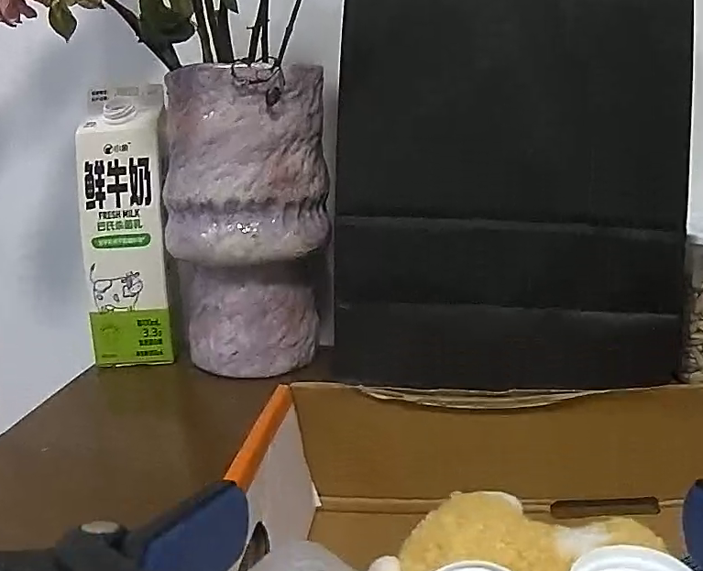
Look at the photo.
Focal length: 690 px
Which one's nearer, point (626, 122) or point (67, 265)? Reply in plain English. Point (626, 122) is closest.
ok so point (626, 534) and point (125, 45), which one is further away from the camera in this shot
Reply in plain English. Point (125, 45), I'd say.
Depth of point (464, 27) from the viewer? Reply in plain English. The camera is 18.0 inches from point (464, 27).
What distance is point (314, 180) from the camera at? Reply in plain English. Roughly 20.6 inches from the viewpoint.
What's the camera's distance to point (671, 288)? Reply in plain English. Close to 18.0 inches.
